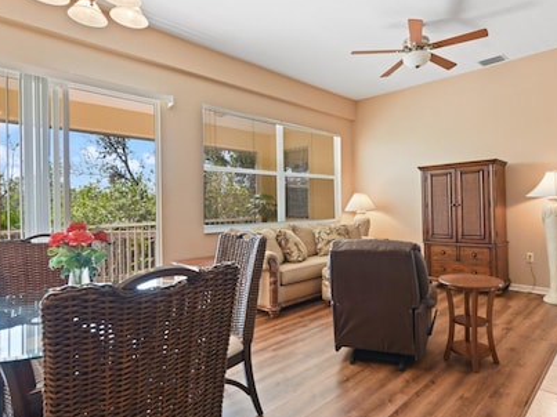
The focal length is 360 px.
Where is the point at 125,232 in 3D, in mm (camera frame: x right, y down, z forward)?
(-1535, 245, 4040)

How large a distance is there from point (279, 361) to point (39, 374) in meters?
1.48

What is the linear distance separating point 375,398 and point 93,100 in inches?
147

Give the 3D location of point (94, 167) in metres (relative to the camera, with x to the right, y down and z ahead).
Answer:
(-1.75, -0.41, 3.86)

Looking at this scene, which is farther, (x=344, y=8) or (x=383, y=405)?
(x=344, y=8)

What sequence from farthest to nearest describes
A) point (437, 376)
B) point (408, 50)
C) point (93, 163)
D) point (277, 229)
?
point (277, 229), point (93, 163), point (408, 50), point (437, 376)

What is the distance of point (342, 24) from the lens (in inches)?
141

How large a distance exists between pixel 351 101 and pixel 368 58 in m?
1.87

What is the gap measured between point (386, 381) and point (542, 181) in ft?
10.1

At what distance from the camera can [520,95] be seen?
166 inches

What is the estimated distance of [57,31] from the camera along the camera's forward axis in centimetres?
333

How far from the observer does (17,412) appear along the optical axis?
1.54m

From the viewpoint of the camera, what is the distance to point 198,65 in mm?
4228

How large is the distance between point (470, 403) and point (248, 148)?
12.8 feet

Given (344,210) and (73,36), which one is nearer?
(73,36)

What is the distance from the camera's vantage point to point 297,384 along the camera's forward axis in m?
2.42

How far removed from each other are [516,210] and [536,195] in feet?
2.11

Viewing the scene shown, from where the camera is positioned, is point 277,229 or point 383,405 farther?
point 277,229

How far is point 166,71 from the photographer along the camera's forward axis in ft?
13.4

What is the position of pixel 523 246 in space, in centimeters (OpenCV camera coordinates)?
(317, 49, 422)

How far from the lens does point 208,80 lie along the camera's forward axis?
445 centimetres

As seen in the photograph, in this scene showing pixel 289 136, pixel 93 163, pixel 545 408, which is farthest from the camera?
pixel 289 136

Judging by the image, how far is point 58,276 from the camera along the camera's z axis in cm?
240
